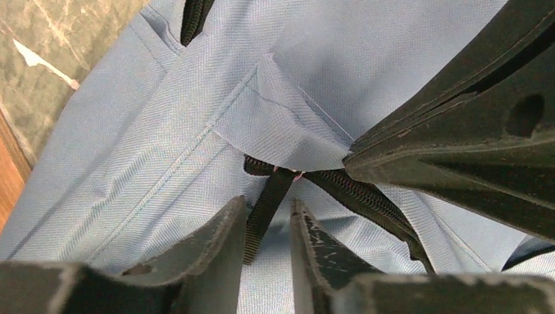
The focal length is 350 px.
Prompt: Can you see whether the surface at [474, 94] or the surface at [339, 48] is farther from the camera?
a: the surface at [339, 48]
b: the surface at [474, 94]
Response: a

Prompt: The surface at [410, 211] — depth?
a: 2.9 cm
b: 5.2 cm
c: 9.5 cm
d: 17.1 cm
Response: d

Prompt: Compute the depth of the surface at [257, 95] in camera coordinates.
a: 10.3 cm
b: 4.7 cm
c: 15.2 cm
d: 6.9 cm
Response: c

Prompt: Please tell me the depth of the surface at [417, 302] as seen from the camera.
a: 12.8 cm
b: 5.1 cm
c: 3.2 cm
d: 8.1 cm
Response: c

